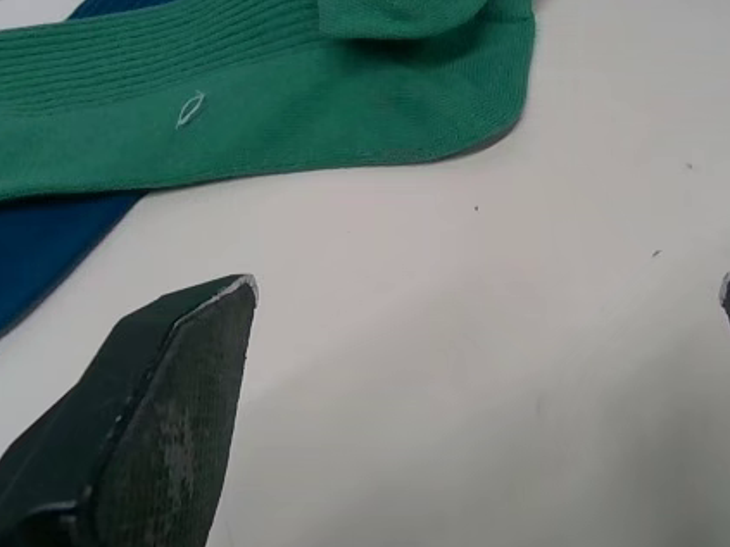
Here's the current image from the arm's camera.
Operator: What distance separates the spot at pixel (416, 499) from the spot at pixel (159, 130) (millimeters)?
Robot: Best guess: 135 mm.
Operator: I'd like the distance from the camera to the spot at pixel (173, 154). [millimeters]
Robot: The depth is 203 mm.
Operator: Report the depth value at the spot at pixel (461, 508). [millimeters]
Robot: 134 mm from the camera.
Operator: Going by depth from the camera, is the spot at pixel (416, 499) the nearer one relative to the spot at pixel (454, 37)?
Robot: yes
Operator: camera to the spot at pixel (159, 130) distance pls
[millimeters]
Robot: I'd estimate 210 mm.
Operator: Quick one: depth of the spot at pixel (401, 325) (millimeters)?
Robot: Its depth is about 161 mm.
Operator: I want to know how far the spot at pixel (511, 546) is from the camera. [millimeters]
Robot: 128 mm or so.
